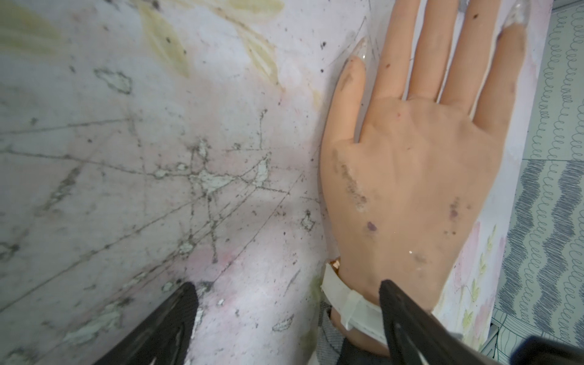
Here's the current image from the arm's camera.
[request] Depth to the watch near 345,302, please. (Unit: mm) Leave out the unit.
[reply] 117
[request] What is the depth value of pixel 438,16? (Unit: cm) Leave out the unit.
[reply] 11.4
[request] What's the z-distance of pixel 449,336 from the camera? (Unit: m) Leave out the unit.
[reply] 0.063
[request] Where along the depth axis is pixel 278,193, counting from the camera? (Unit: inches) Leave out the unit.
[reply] 4.6
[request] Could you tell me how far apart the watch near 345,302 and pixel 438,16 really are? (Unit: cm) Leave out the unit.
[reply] 15.9
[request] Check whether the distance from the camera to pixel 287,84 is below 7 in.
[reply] yes
